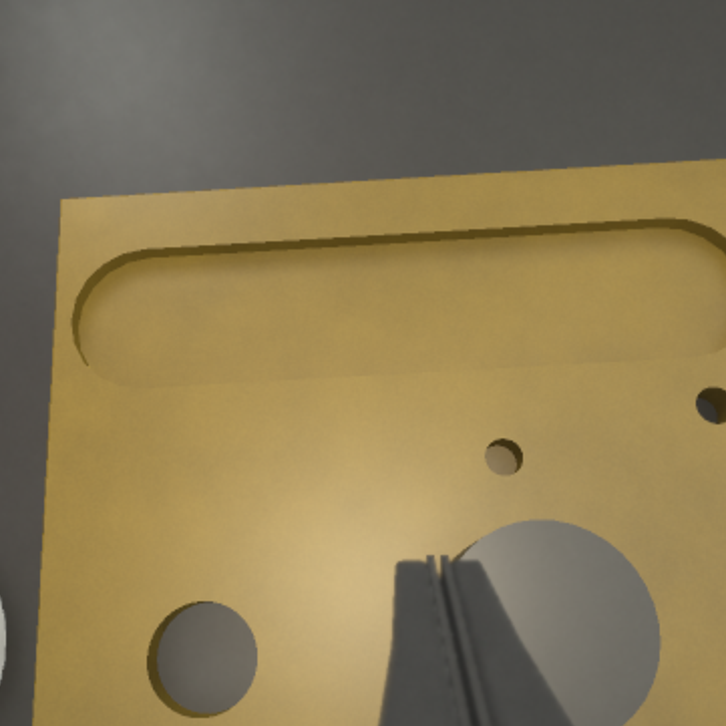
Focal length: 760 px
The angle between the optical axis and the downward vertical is 19 deg.
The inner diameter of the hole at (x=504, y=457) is 1.0 centimeters.
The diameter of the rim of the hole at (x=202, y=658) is 2.8 centimeters.
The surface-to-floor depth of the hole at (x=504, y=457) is 0.8 centimeters.
